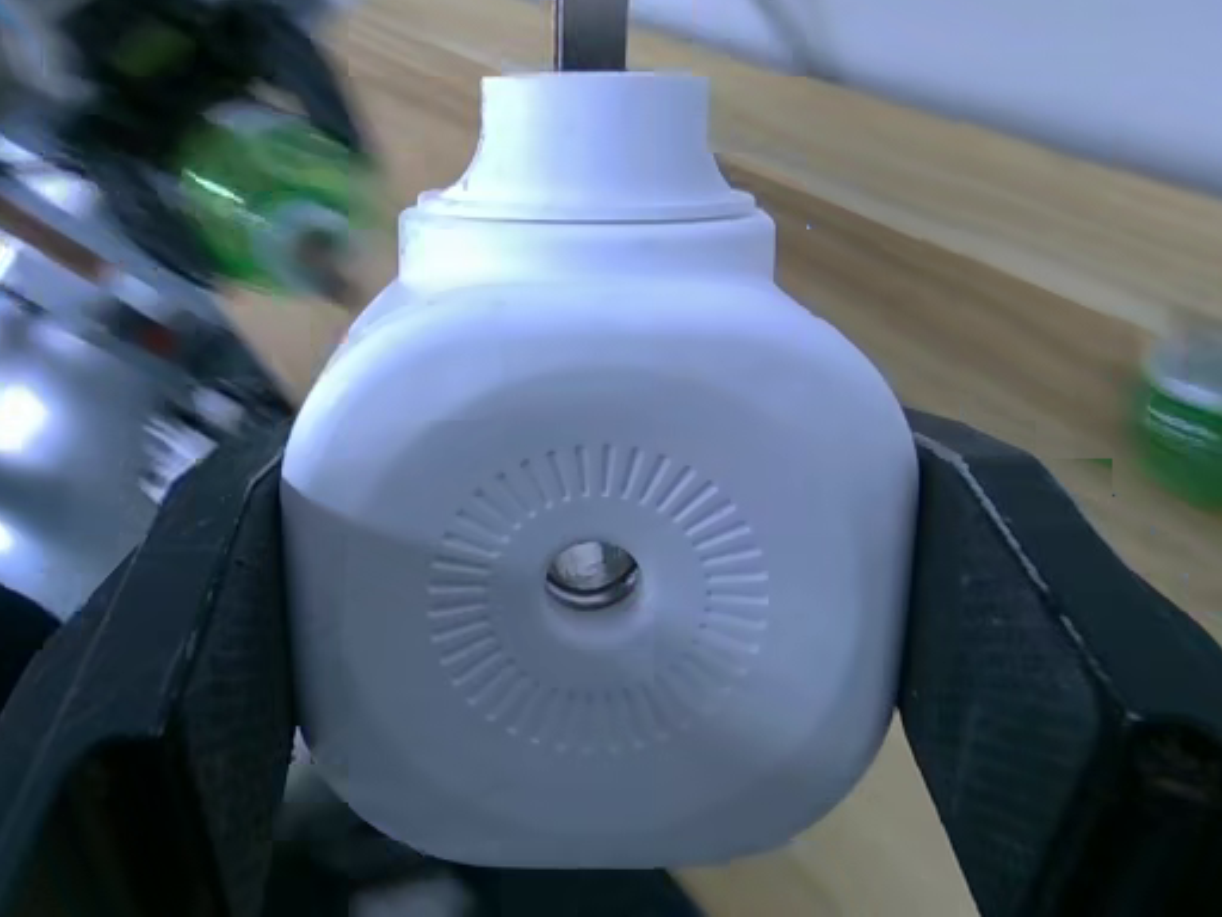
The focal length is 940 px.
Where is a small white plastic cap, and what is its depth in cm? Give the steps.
Pixel: (578, 146)
Edge pixels: (588, 72), (588, 220)
Apparent size = 220 - 72 = 148 px
Real size ≈ 1.3 cm
Depth = focal length × real size / apparent size = 940 × 1.3 / 148 = 8.3 cm
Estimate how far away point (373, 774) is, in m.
0.08
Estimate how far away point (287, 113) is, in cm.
24.5
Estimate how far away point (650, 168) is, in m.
0.08
